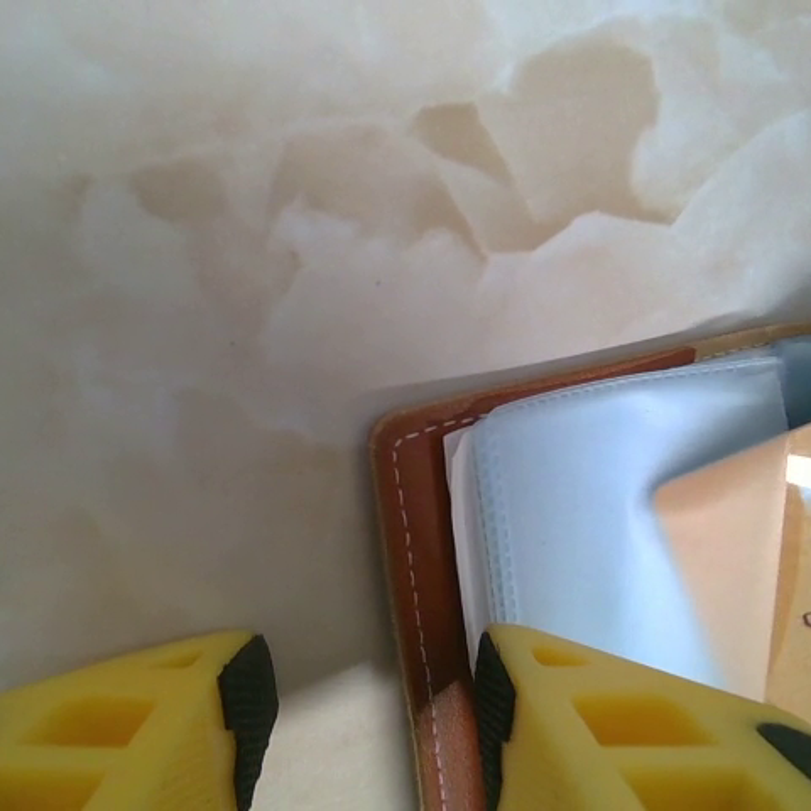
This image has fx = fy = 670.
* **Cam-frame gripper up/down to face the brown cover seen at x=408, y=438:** up
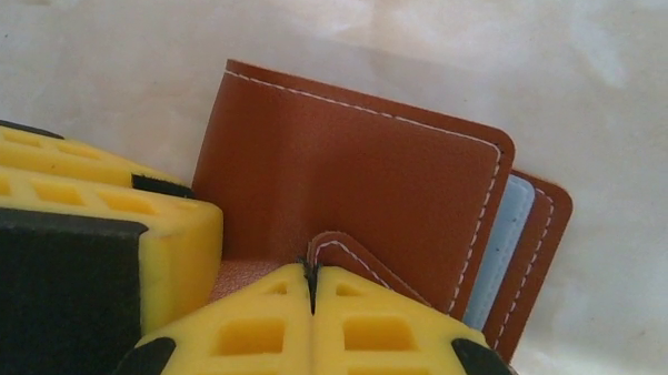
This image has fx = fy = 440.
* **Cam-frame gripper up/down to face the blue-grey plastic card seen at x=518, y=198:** up
